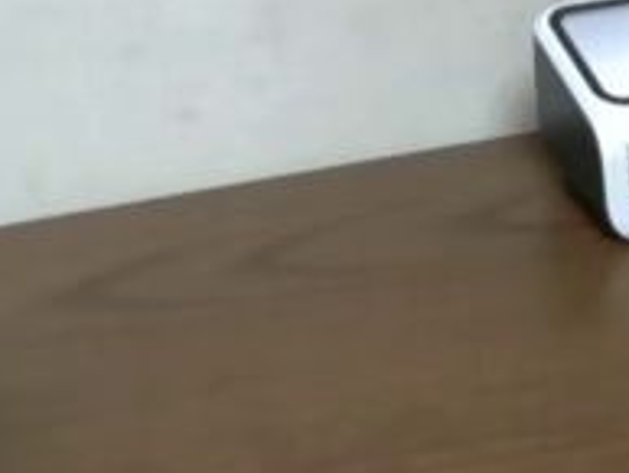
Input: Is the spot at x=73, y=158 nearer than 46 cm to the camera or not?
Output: No.
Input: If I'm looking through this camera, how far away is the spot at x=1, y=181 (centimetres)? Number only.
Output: 61
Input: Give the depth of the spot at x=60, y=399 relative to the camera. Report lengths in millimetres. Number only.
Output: 454
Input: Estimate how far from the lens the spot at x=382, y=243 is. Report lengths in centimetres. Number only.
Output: 54
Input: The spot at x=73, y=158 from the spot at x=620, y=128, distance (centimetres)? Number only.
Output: 30
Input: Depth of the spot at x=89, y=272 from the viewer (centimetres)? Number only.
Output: 55
